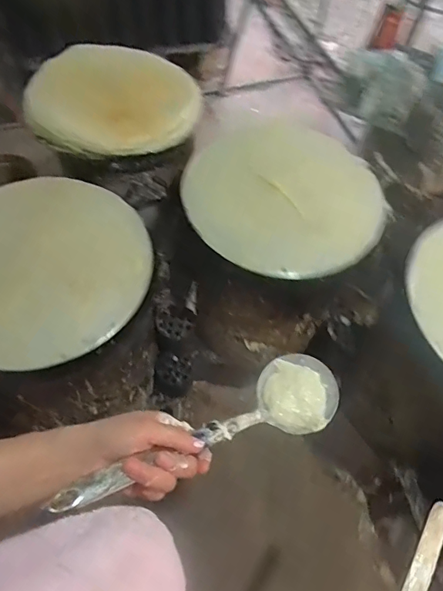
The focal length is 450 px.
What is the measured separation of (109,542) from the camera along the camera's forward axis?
25.3 centimetres

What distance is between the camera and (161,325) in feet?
3.663

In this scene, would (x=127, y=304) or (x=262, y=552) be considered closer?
(x=127, y=304)

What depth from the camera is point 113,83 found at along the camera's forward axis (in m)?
0.949

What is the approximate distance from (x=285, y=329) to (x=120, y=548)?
805 mm

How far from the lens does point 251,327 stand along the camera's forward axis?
102.7 centimetres

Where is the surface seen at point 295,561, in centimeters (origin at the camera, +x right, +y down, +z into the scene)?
(21.3, 76.3, 128.3)

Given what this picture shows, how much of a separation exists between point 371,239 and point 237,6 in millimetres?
1730

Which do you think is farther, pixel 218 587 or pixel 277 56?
pixel 277 56

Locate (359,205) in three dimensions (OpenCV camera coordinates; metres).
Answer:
(0.265, -0.172, 0.860)

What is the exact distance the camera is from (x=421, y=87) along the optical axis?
1100 mm

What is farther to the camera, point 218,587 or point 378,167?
point 218,587

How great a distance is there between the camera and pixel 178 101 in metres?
0.997

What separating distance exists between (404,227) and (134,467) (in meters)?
0.957

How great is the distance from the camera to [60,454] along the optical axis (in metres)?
0.397

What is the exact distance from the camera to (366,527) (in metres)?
1.318

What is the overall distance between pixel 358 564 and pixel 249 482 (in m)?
0.386

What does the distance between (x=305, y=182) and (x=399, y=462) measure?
72.8cm

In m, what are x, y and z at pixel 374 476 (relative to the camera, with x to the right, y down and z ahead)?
(0.461, 0.544, 1.349)

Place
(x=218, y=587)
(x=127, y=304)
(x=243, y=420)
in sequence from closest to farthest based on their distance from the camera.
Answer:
(x=243, y=420) < (x=127, y=304) < (x=218, y=587)

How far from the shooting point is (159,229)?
1.195 metres

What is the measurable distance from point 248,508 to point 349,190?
0.939 meters

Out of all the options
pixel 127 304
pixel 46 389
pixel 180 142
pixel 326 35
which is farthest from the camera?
pixel 326 35
